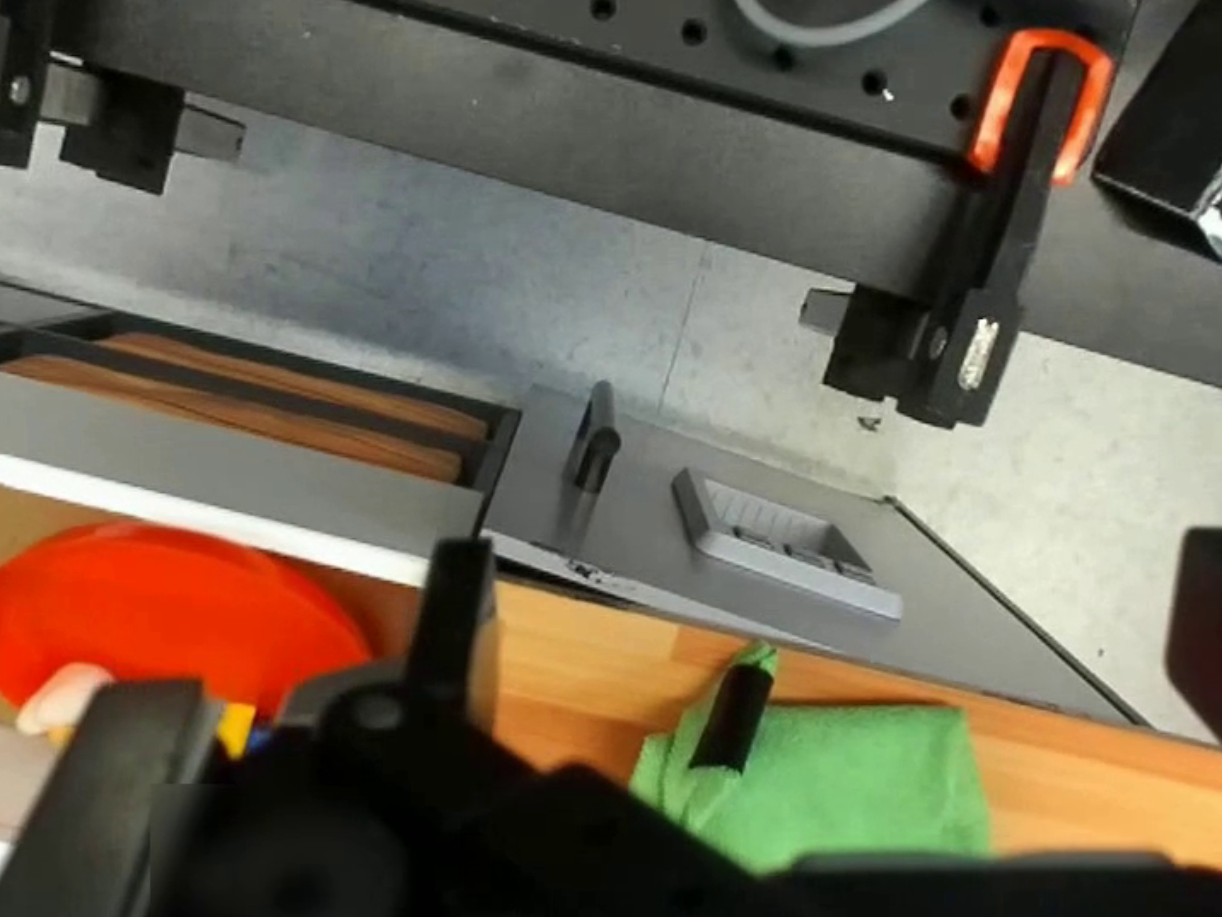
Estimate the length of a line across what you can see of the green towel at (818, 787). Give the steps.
True size ≈ 14.4 cm
Opposite edges: (632, 775), (983, 798)
Size in the image = √((983 − 632)² + (798 − 775)²) = 352 px
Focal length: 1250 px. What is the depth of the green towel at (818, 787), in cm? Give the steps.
Distance = focal length × true size ÷ size in the image = 1250 × 14.4 ÷ 352 = 51.1 cm
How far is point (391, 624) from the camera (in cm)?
55.4
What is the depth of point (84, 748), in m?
0.11
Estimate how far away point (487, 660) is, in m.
0.14
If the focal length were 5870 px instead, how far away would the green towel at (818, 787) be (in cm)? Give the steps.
Distance = focal length × true size ÷ size in the image = 5870 × 14.4 ÷ 352 = 240.1 cm
